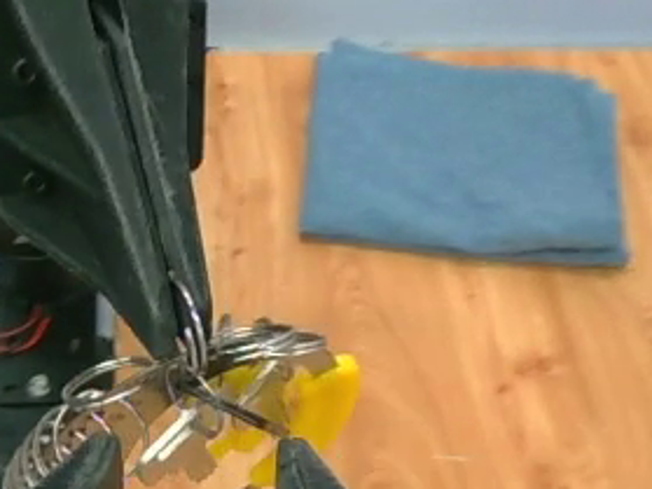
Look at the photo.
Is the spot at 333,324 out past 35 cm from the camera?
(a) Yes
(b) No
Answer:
a
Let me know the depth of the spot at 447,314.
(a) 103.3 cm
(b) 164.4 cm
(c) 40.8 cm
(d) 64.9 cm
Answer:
d
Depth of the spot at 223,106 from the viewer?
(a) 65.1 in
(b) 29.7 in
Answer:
b
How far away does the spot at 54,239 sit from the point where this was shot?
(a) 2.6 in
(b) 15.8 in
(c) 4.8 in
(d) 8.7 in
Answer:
d
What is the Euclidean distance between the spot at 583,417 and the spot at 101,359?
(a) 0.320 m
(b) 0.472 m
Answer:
a
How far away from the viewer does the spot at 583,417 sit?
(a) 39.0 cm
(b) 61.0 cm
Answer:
b
